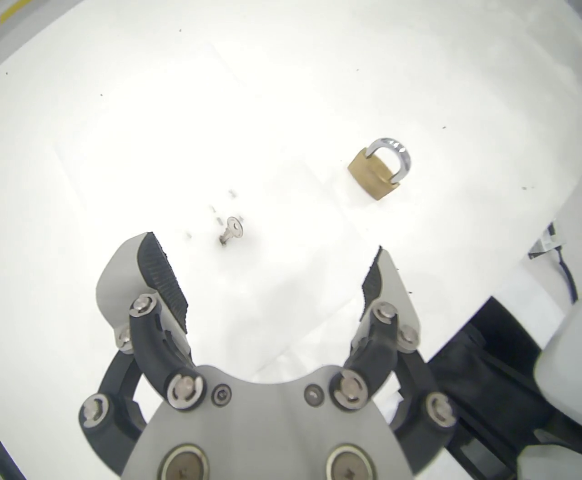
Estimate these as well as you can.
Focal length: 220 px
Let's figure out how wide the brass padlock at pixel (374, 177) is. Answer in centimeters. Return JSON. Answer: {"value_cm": 4.0}
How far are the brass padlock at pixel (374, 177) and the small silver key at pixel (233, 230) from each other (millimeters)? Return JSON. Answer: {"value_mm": 133}
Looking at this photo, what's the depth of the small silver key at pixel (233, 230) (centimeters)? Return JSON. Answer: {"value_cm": 19.4}
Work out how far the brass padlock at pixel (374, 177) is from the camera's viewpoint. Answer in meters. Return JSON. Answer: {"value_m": 0.187}
